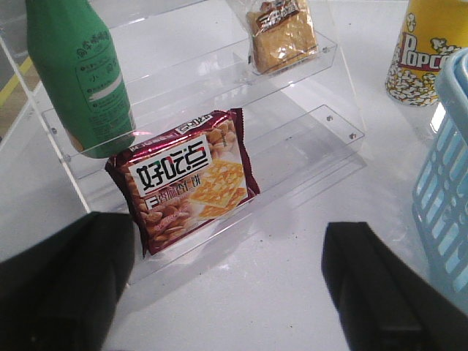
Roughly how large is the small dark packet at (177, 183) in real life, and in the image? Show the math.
Actual size ≈ 13.5 cm
Edge pixels: (129, 206), (246, 153)
Size in pixels = sqrt((246 - 129)^2 + (206 - 153)^2) = 128 px
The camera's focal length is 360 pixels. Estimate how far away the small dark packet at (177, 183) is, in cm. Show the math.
Distance = focal length * actual size / size in pixels = 360 * 13.5 / 128 = 38.0 cm
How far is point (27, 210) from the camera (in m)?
0.44
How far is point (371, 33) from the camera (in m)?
0.71
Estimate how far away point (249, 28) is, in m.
0.40
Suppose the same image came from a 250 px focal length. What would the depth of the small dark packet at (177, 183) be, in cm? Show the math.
Distance = focal length * actual size / size in pixels = 250 * 13.5 / 128 = 26.4 cm
